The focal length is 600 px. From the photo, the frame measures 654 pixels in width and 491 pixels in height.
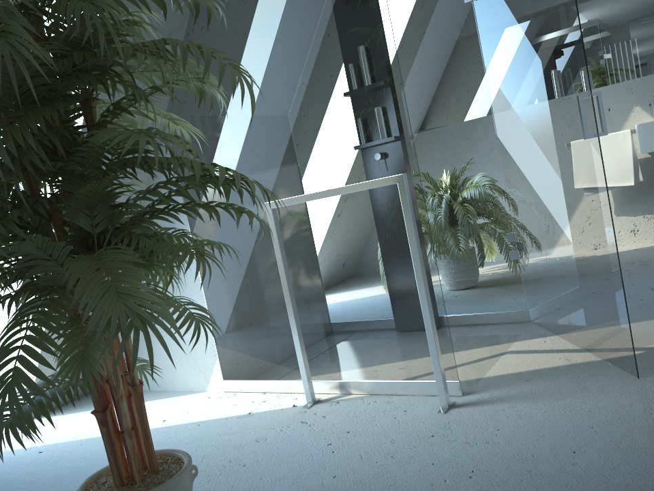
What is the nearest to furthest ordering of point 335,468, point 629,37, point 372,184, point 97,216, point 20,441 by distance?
point 20,441
point 97,216
point 335,468
point 372,184
point 629,37

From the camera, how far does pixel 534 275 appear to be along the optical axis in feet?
9.58

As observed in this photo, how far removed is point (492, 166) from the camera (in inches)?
121

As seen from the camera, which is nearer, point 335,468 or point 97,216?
point 97,216

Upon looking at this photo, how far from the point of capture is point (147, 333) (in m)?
1.05

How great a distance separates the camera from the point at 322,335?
2580mm

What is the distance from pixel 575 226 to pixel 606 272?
0.25 m

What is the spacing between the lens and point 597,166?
210 centimetres

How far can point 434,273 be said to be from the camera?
2.25 metres

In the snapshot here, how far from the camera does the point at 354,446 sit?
2028 millimetres

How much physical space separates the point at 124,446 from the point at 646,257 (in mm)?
3771

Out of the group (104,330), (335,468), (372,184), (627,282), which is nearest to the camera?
(104,330)

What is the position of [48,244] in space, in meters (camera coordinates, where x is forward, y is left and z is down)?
(1.26, 0.58, 0.00)

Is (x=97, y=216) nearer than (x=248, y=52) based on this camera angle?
Yes

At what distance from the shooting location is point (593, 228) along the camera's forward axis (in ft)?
7.26

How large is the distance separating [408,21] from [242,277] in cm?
161

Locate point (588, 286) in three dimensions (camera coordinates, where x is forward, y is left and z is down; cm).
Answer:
(236, -101, 16)

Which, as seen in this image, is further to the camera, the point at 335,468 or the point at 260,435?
the point at 260,435

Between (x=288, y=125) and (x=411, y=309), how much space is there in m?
0.90

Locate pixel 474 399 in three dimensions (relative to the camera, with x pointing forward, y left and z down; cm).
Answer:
(222, -54, 57)

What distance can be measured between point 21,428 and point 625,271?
12.0 ft

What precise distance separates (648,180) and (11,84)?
4.47 meters

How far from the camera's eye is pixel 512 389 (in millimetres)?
2254
